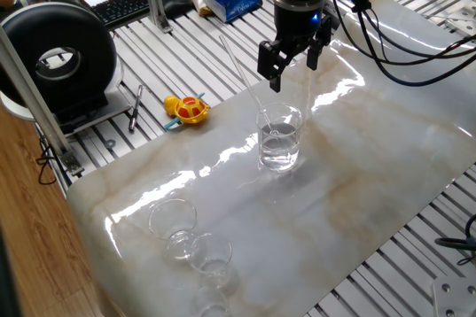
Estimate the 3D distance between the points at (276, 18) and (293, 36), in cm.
4.1
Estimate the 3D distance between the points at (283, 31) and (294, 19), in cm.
3.1
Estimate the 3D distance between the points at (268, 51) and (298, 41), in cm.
5.6
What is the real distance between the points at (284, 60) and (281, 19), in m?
0.071
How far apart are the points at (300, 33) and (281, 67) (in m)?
0.072
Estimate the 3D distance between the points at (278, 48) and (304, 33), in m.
0.067
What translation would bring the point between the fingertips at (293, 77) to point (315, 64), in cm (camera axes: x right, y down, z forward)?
3.9, -2.5, 0.3
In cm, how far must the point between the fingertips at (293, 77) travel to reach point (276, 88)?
5.0
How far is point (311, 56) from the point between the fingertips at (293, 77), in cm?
5.0
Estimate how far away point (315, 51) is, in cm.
73.1
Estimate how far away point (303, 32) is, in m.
0.628
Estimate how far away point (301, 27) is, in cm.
62.1
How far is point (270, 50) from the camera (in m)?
0.633
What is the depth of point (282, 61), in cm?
67.2
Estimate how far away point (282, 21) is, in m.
0.624
